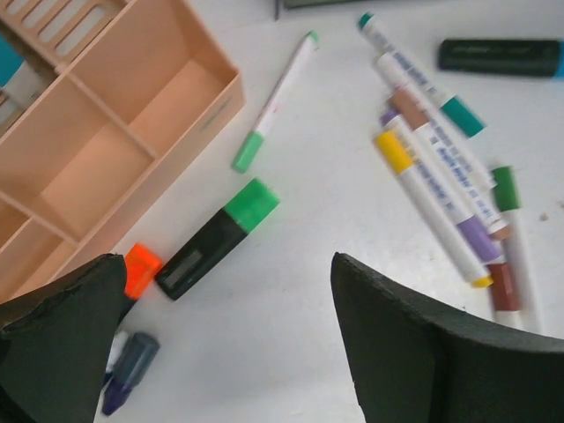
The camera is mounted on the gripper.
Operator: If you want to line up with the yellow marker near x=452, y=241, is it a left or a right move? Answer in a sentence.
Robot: Compared with the jaws, the yellow marker near x=452, y=241 is off to the right.
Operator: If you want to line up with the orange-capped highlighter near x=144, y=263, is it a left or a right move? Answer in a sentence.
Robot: Compared with the jaws, the orange-capped highlighter near x=144, y=263 is off to the left.
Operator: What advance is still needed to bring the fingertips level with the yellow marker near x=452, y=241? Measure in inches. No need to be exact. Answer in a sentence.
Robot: Depth-wise, along the approach, the yellow marker near x=452, y=241 lies in front of the fingers by 3 in.
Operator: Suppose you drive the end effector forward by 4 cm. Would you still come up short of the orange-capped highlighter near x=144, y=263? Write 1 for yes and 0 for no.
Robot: 1
